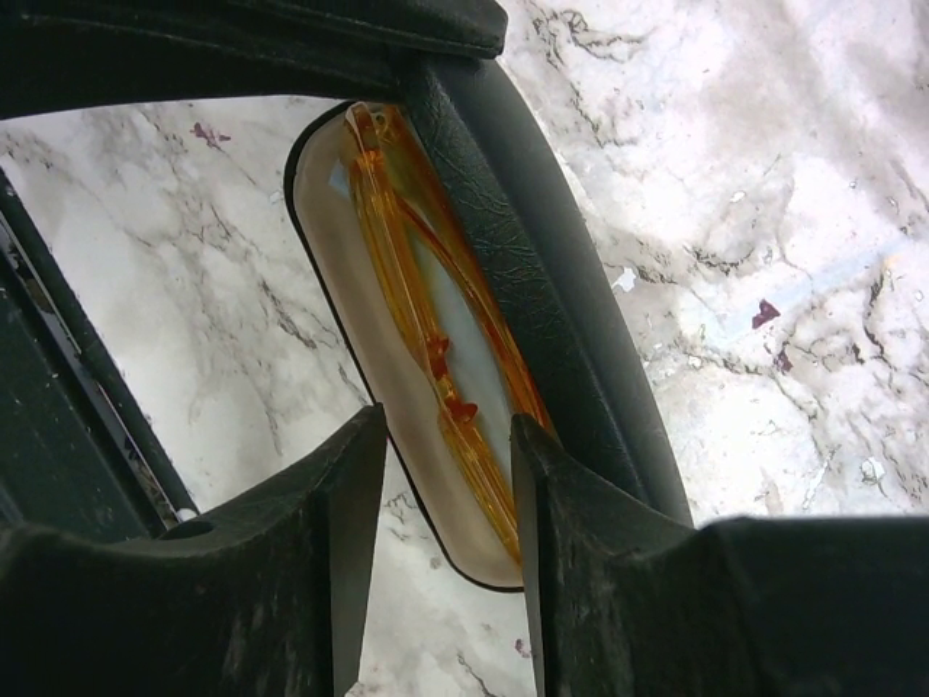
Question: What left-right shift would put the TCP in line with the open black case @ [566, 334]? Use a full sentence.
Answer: The off-center distance of the open black case @ [566, 334] from the gripper centerline is 2.5 cm to the right.

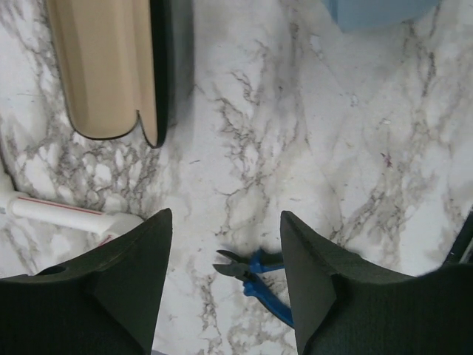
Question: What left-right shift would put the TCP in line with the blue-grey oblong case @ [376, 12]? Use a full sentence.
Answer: The off-center distance of the blue-grey oblong case @ [376, 12] from the gripper centerline is 10.4 cm to the right.

